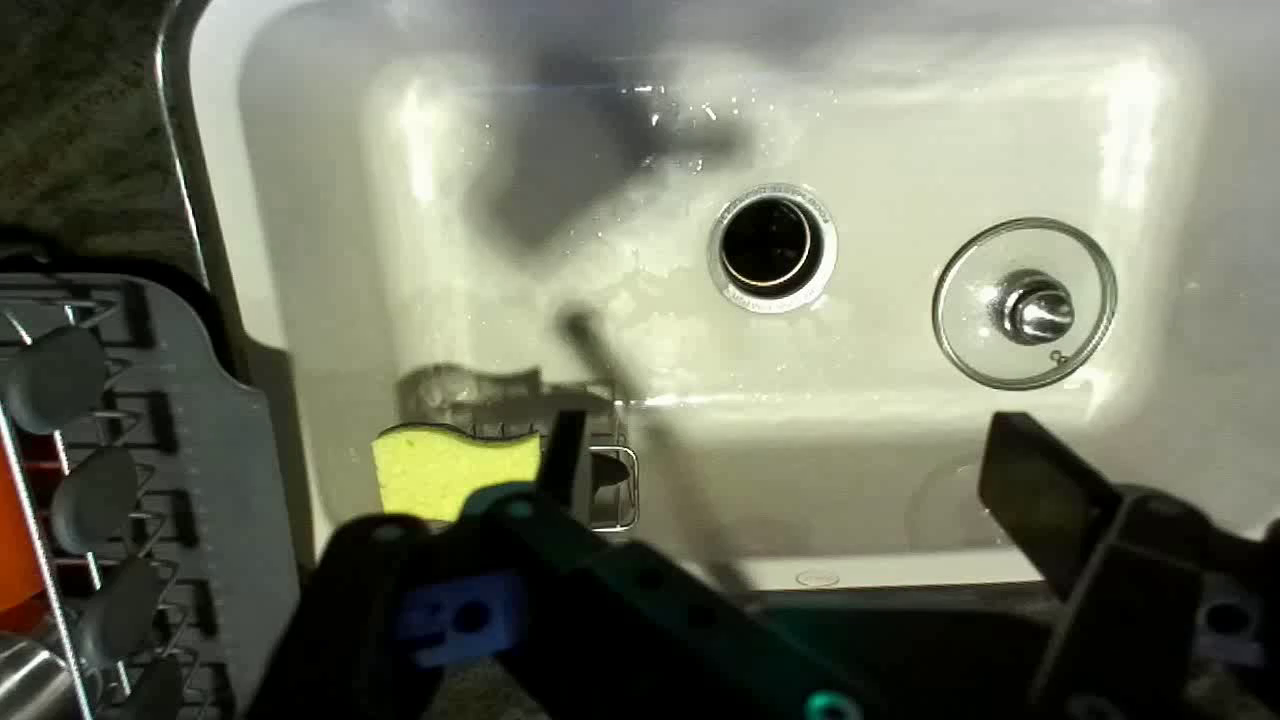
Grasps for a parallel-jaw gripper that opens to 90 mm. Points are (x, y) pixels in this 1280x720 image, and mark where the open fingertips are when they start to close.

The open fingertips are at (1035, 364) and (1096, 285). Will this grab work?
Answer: No

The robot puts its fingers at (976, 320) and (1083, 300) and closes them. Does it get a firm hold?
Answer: Yes

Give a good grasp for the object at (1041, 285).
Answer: [[1003, 348], [1059, 266]]

